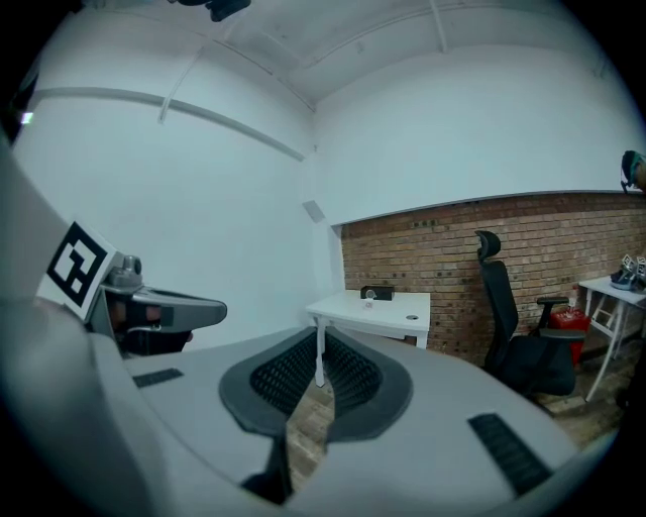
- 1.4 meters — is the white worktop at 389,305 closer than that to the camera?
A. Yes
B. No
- A. Yes
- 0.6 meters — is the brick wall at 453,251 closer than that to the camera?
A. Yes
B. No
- B. No
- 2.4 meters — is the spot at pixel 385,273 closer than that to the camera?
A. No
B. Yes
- B. Yes
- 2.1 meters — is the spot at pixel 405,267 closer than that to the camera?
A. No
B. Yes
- B. Yes
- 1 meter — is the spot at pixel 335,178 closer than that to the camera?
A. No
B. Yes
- A. No
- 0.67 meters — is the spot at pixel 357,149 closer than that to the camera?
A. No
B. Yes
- A. No
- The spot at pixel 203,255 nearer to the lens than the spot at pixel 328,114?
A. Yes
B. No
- A. Yes
